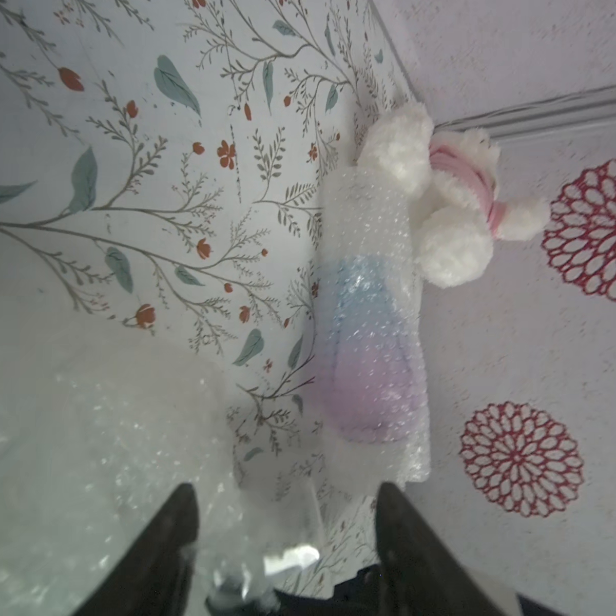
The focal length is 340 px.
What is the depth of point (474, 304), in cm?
63.9
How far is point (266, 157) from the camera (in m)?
0.250
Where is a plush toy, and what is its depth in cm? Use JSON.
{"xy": [443, 165], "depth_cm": 42.3}
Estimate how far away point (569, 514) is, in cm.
53.3
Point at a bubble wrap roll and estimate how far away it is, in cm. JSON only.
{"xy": [371, 399], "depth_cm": 28.3}
